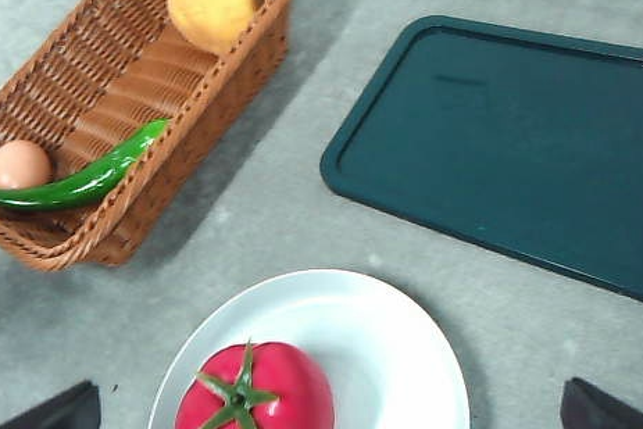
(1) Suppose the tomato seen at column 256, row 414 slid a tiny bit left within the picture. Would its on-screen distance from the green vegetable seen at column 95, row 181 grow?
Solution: no
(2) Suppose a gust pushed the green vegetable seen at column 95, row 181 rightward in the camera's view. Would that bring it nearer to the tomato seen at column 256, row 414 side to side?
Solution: yes
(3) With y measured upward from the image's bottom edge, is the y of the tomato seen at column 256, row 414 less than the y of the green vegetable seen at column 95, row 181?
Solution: yes
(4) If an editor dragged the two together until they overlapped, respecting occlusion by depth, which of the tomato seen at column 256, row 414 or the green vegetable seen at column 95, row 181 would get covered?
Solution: the green vegetable
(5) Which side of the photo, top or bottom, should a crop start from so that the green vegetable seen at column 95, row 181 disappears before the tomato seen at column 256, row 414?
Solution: top
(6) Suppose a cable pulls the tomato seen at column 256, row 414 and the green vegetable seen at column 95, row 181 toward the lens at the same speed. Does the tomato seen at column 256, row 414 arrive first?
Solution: yes
